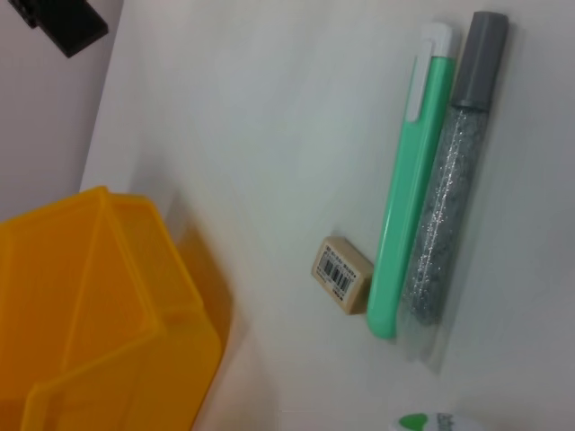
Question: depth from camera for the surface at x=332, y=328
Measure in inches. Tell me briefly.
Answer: Maybe 11 inches.

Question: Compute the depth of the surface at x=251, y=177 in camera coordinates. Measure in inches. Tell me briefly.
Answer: About 13 inches from the camera.

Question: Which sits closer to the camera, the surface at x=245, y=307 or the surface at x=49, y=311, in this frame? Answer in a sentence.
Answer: The surface at x=245, y=307 is the nearer one.

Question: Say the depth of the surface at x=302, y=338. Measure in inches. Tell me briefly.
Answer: Around 11 inches.

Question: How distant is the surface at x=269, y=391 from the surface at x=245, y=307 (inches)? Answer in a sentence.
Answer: I'd say 2 inches.

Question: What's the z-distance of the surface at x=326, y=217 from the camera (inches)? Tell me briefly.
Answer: Somewhere near 11 inches.

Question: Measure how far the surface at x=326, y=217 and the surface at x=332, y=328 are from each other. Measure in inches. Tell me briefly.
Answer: ~2 inches

